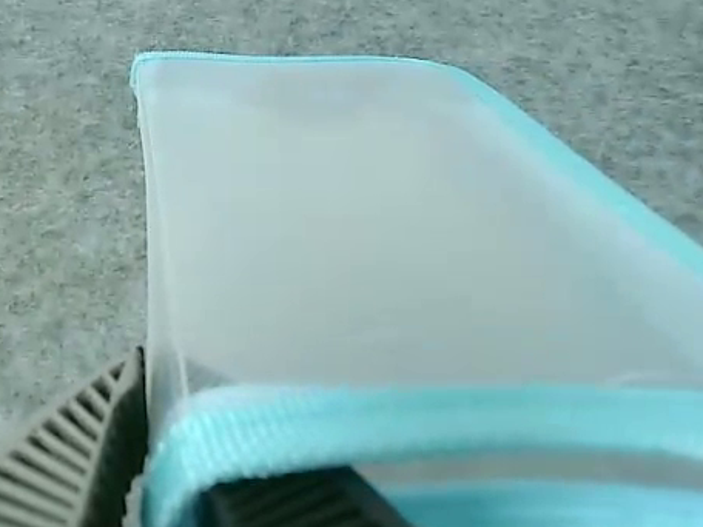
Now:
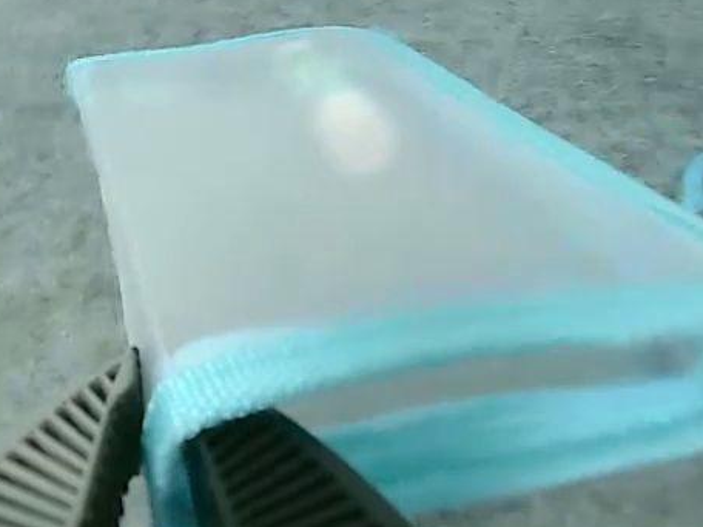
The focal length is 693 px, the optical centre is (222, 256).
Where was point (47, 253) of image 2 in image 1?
[125, 223]
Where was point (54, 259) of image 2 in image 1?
[132, 230]
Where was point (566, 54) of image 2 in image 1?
[675, 91]
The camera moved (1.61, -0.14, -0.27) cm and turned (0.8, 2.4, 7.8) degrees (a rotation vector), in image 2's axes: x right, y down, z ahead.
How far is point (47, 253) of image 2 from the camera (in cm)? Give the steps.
In image 1: (125, 223)
Lens distortion: small
Without the rotation = (125, 223) rotated by (-0.8, -2.4, -7.8) degrees = (92, 248)
Parallax in x = 92 − 47 = 45 px
Pixels from centre = 92 − 222 = -130 px
Depth = (focal length × move right − pixels from centre × move ahead) ÷ parallax = (693 × 1.61 − (-130) × (-0.27)) ÷ 45 = (1115.73 − 35.1) ÷ 45 = 1080.63 ÷ 45 = 24.0 cm
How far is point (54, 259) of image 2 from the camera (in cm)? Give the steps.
In image 1: (132, 230)
Lens distortion: small
Without the rotation = (132, 230) rotated by (-0.8, -2.4, -7.8) degrees = (100, 254)
Parallax in x = 100 − 54 = 46 px
Pixels from centre = 100 − 222 = -122 px
Depth = (focal length × move right − pixels from centre × move ahead) ÷ parallax = (693 × 1.61 − (-122) × (-0.27)) ÷ 46 = (1115.73 − 32.94) ÷ 46 = 1082.79 ÷ 46 = 23.5 cm
